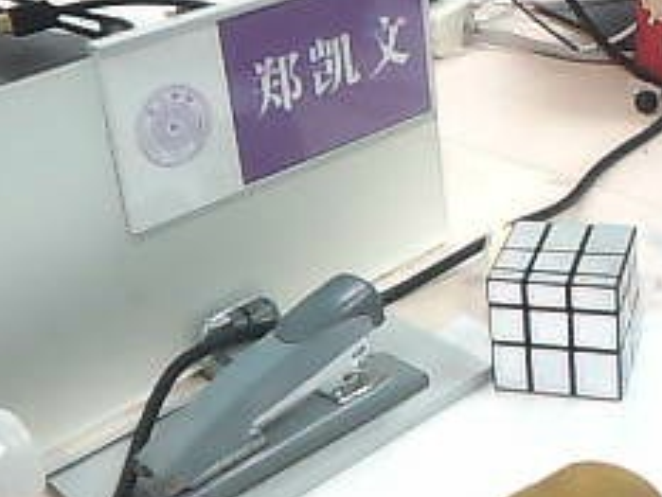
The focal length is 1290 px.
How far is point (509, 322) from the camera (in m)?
0.556
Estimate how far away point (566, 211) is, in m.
0.728
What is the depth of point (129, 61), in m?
0.529
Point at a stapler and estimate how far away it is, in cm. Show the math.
Pixel: (294, 393)
Edge pixels: (139, 471), (368, 339)
Apparent span = √((368 − 139)² + (471 − 339)²) = 264 px
Real span ≈ 10.9 cm
Depth = focal length × real span ÷ apparent span = 1290 × 10.9 ÷ 264 = 53.3 cm
